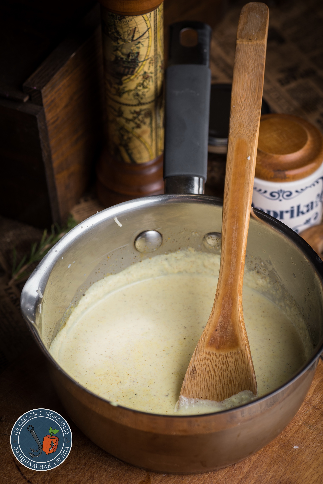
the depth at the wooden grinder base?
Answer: The wooden grinder base sits 0.645 metres from the camera.
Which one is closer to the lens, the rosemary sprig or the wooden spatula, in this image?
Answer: Between the wooden spatula and the rosemary sprig, the nearer to the camera turns out to be the wooden spatula.
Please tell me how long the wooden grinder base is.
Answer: The true length of the wooden grinder base, not its pixel size, is 0.054 metres.
